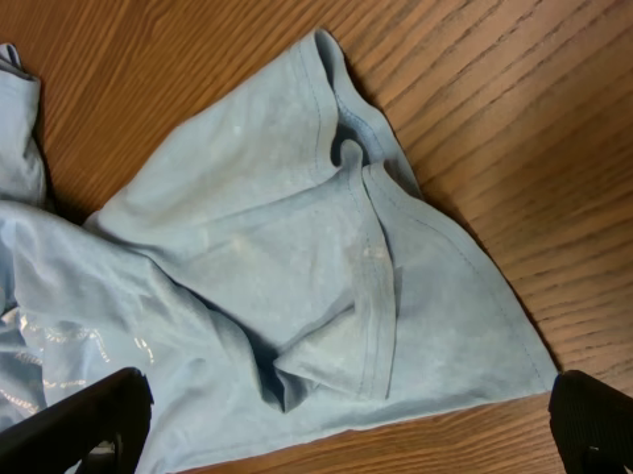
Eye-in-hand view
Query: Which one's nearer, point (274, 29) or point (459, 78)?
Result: point (459, 78)
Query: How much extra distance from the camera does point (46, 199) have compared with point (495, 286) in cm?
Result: 13.3 cm
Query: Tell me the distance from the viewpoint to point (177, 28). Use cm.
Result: 23.8 cm
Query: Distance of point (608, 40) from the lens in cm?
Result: 15.1 cm
